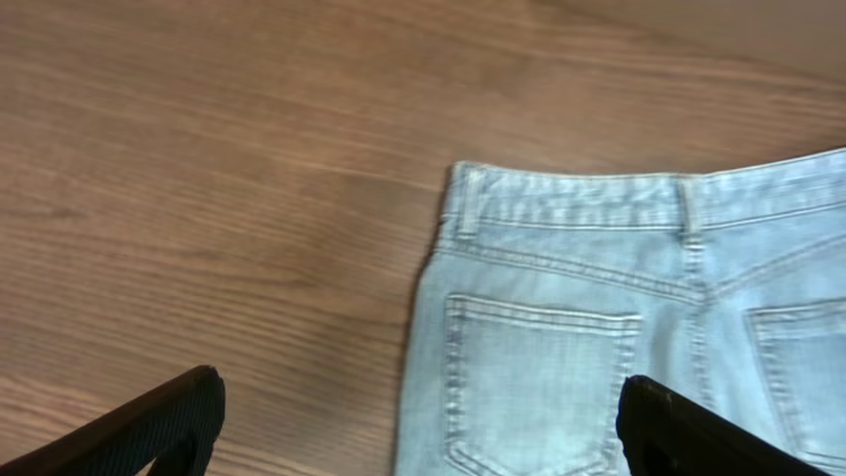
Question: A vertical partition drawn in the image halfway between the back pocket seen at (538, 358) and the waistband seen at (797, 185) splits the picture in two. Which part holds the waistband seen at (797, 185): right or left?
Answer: Right

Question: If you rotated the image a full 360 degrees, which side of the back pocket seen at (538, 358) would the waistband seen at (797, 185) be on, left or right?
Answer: Right

